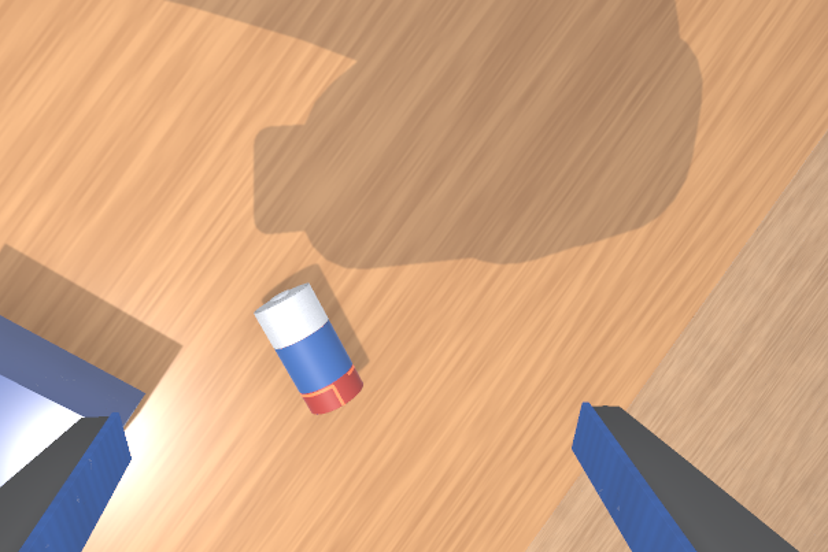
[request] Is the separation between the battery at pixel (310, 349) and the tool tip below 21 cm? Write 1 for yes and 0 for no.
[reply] 1
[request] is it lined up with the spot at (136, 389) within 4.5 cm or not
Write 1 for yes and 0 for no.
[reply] 0
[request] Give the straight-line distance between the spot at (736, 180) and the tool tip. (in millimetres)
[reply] around 276 mm
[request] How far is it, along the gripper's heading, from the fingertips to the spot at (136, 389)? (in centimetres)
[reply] around 10 cm
